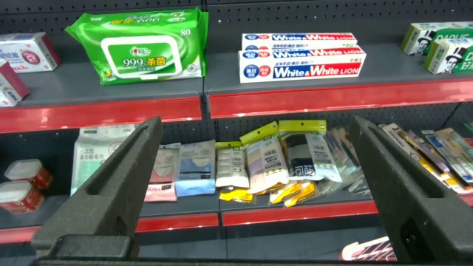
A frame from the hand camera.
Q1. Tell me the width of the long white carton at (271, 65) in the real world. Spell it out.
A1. Five centimetres.

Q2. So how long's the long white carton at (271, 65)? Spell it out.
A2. Twenty centimetres.

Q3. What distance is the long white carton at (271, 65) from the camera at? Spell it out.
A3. Thirty-eight centimetres.

